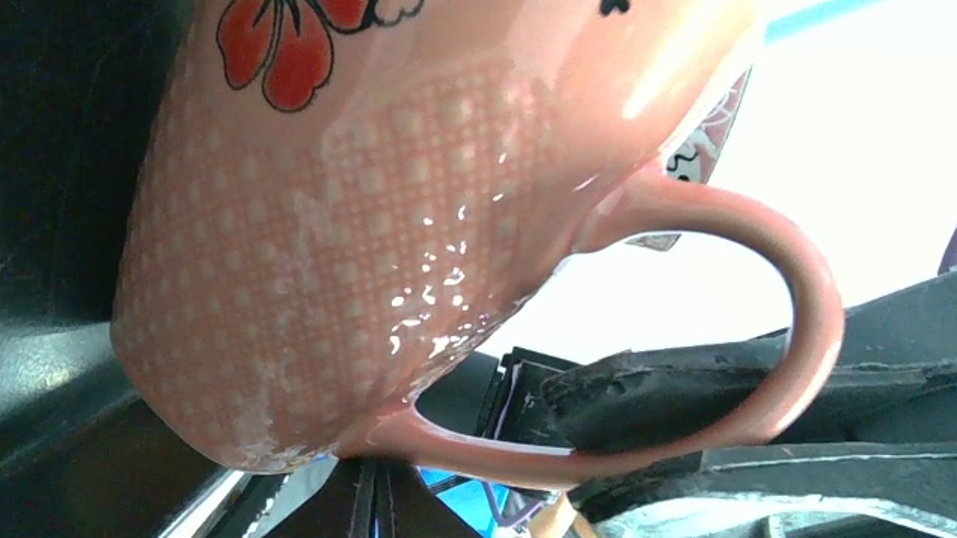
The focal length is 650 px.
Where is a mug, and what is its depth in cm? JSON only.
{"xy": [413, 139], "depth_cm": 8.2}
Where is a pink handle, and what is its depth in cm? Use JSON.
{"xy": [665, 204], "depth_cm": 8.8}
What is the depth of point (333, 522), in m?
0.09
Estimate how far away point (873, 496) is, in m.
0.09
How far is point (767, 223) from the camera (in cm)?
8.6
